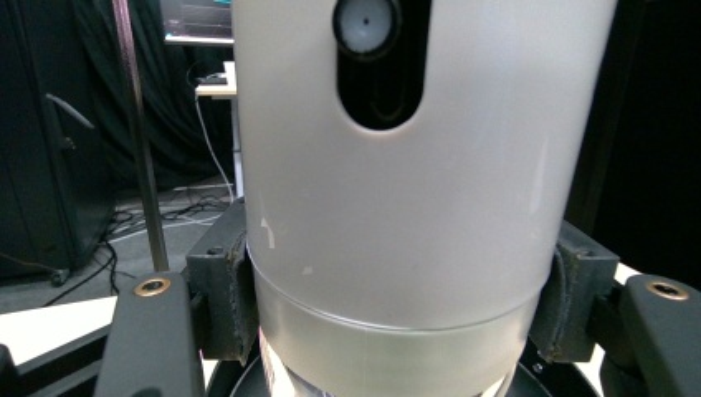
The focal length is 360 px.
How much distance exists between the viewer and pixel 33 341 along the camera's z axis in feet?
1.01

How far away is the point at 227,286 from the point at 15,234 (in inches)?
65.56

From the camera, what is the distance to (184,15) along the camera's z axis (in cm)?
151.7

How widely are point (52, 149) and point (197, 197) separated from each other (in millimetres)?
912

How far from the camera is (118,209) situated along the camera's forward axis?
1.94 m

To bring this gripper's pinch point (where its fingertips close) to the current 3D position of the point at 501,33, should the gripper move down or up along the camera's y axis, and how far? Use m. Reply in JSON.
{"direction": "up", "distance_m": 0.028}

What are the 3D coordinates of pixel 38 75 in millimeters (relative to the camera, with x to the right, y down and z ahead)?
(-1012, -401, 1156)

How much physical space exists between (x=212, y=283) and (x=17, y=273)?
1750 mm

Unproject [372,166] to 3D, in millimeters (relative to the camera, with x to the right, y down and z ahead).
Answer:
(3, -5, 52)

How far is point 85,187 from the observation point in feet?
4.81

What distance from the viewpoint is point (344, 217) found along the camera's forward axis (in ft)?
0.18

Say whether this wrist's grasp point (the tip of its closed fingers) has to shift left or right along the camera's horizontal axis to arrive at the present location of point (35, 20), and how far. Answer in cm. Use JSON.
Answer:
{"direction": "left", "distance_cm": 104.6}

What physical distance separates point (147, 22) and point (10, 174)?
0.95 meters

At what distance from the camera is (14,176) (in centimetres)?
119.8

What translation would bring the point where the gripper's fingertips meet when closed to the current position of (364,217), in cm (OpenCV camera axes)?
(-0.7, -0.5, -5.9)

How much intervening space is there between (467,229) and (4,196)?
1.66m

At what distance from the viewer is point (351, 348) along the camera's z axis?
64mm

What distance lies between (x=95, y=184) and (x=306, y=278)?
1907mm

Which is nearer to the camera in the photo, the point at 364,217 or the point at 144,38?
the point at 364,217

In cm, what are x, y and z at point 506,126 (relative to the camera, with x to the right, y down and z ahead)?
(2.2, -1.0, 5.0)

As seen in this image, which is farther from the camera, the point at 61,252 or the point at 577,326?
the point at 61,252

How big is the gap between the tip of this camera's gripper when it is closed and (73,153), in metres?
1.64

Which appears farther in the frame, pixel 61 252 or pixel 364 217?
pixel 61 252

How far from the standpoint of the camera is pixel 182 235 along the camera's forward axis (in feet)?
5.86

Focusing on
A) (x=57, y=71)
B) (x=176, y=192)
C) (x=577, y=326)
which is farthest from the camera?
(x=176, y=192)

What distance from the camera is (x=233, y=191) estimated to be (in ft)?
6.89

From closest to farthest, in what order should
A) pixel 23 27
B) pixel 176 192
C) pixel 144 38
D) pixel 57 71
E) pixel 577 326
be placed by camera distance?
pixel 577 326 → pixel 23 27 → pixel 57 71 → pixel 144 38 → pixel 176 192
